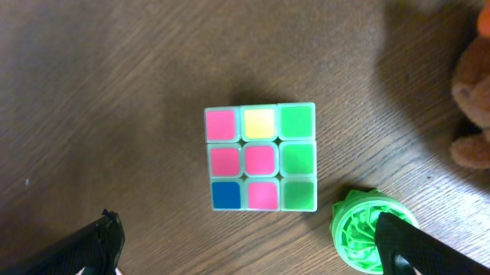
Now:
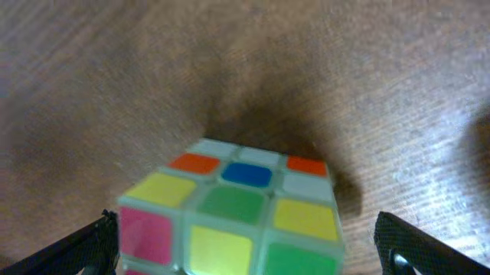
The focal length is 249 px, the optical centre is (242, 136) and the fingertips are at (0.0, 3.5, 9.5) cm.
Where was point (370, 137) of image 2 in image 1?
[326, 84]
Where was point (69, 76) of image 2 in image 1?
[137, 86]
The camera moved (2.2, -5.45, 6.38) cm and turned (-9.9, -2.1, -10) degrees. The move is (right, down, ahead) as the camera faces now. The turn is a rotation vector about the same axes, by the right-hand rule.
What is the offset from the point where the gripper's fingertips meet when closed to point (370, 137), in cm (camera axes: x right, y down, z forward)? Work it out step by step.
Match in image 1: (326, 84)
Lens distortion: small
Without the rotation = (326, 84) rotated by (9.9, 2.1, 10) degrees = (353, 54)
Disparity in y = 54 - 137 = -83 px
Pixels from centre = 54 - 136 = -82 px
Depth = (focal length × move down - pixels from centre × move ahead) / disparity = (249 × (-5.45) - (-82) × 6.38) / (-83) = (-1357.05 - (-523.16)) / (-83) = -833.89 / (-83) = 10.0 cm
Right of the camera = (x - centre x) × depth / focal length = (370 - 242) × 10.0 / 249 = 5.1 cm
Down from the camera = (y - centre y) × depth / focal length = (137 - 136) × 10.0 / 249 = 0.0 cm
From the fingertips = (right, down, depth) - fingertips = (5.1, 0.0, 10.0) - (0.0, 3.5, 9.5) = (5.1, -3.5, 0.5) cm
Would the fingertips close on that exact spot? no
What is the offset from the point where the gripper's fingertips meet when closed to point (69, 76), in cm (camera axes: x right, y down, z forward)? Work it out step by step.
Match in image 1: (137, 86)
Lens distortion: small
Without the rotation = (137, 86) rotated by (9.9, 2.1, 10) degrees = (156, 23)
Disparity in x = 156 - 69 = 87 px
Pixels from centre = 156 - 242 = -86 px
Depth = (focal length × move right - pixels from centre × move ahead) / disparity = (249 × 2.2 - (-86) × 6.38) / 87 = (547.8 - (-548.68)) / 87 = 1096.48 / 87 = 12.6 cm
Right of the camera ≈ -8.9 cm
Down from the camera ≈ -3.1 cm
From the fingertips = (right, down, depth) - fingertips = (-8.9, -3.1, 12.6) - (0.0, 3.5, 9.5) = (-8.9, -6.6, 3.1) cm
Would the fingertips close on that exact spot? no
